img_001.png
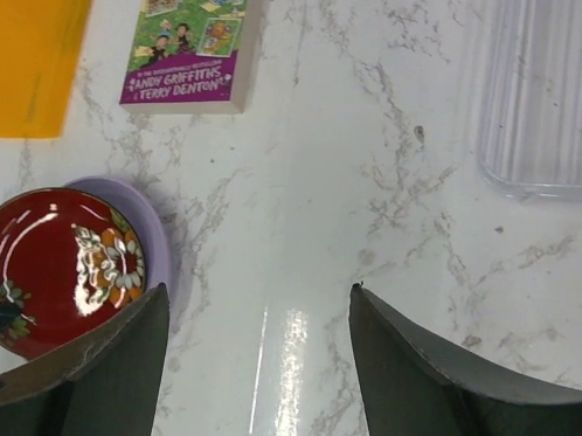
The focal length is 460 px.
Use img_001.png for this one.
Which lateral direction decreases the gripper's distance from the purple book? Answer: left
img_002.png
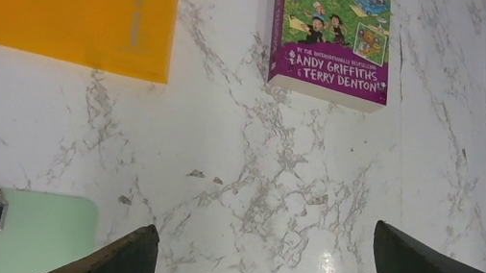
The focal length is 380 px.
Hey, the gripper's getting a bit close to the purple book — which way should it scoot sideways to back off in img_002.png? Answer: left
